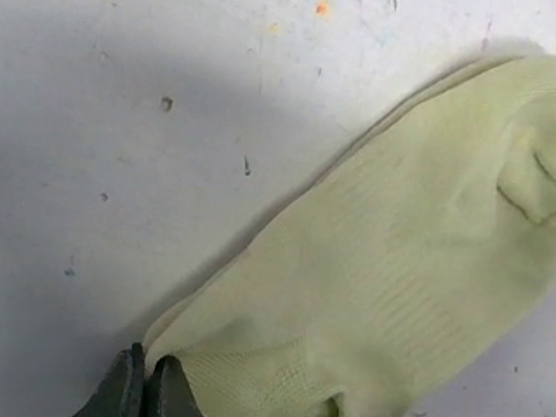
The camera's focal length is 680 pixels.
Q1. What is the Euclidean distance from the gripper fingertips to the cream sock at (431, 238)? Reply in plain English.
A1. The Euclidean distance from the gripper fingertips to the cream sock is 8.6 cm.

